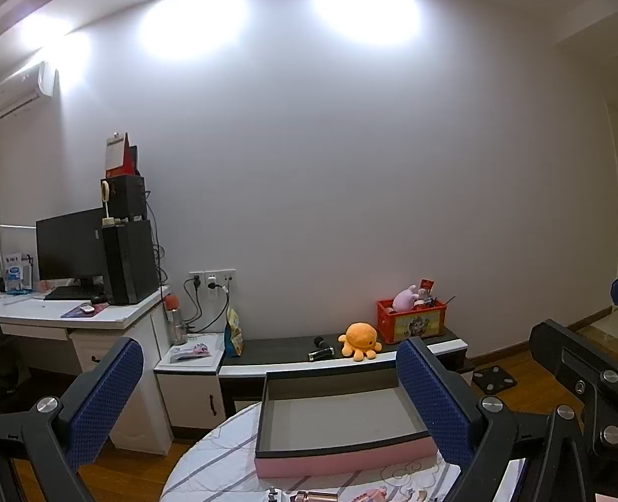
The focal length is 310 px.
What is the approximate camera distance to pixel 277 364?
1.279 metres

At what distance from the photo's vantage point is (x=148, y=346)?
3.744ft

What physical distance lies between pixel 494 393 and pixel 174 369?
168.9cm

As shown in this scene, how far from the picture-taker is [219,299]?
1495 mm

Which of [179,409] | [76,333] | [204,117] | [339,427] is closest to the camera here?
[339,427]

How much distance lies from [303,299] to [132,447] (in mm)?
1162

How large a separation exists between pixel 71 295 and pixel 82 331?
0.449m

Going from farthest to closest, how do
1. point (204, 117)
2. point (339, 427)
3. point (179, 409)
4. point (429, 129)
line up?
point (429, 129) > point (204, 117) > point (179, 409) > point (339, 427)

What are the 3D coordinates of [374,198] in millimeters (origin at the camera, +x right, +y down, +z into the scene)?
(338, -263, 1520)

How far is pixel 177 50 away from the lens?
1313 millimetres

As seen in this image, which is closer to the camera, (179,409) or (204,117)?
(179,409)

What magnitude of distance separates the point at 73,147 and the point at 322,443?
1902 millimetres

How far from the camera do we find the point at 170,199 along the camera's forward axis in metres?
1.424

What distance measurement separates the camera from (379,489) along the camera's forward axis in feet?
0.968

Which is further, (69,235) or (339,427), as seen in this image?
(69,235)

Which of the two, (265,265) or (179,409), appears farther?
(265,265)

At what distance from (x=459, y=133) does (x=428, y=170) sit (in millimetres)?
330

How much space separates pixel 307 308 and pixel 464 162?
1211 millimetres

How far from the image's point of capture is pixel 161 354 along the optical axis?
1.255 metres

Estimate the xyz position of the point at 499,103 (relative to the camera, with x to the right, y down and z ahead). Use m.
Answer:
(1.262, -0.925, 1.520)

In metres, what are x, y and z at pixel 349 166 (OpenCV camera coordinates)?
(0.209, -0.418, 1.487)

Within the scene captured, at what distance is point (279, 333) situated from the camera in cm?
156.8

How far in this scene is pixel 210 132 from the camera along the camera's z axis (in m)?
1.400
